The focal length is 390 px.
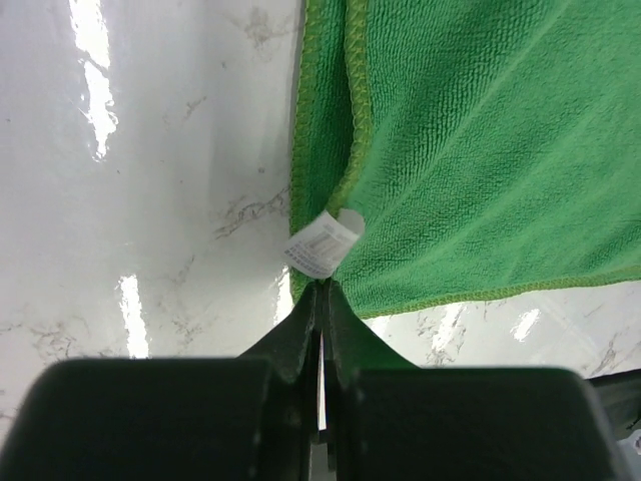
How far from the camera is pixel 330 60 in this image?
0.111m

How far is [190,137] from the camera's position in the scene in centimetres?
11.5

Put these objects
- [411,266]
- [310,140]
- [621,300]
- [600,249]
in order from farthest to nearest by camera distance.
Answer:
[621,300] > [600,249] > [411,266] > [310,140]

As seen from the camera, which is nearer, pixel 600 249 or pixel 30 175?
pixel 30 175

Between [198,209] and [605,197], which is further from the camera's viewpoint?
[605,197]

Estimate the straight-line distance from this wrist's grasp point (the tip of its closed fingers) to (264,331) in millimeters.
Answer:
38

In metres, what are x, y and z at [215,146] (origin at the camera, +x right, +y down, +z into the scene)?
(-0.033, -0.029, 0.119)

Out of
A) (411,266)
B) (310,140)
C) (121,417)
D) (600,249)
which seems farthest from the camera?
(600,249)

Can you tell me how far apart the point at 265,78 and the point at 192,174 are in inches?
1.45

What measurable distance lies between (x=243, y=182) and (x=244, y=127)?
0.018 meters

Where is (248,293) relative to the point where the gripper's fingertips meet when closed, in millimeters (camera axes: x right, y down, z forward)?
(-29, 2, 6)

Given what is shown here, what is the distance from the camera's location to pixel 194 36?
0.331 feet

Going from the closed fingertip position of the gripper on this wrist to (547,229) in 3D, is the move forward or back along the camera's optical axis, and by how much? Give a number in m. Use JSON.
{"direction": "forward", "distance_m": 0.024}

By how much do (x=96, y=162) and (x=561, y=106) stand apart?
15.3 cm

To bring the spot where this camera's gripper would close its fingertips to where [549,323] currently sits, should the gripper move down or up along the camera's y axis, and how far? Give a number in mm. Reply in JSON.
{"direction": "down", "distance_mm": 31}

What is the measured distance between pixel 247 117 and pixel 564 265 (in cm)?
17.0

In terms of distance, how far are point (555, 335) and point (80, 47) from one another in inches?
11.01

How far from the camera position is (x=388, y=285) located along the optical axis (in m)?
0.163

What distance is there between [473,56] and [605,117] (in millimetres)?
71

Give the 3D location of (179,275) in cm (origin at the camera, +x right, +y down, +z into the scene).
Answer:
(-5.3, 1.2, 14.1)

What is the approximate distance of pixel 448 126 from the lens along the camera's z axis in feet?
0.404

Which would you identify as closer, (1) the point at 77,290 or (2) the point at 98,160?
(2) the point at 98,160

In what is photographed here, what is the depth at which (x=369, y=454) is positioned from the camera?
0.099 feet

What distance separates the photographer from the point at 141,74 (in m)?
0.102

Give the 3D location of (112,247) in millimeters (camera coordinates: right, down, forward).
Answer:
(-70, 2, 128)

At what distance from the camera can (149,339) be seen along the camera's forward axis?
6.08 inches

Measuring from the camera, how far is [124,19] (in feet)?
0.310
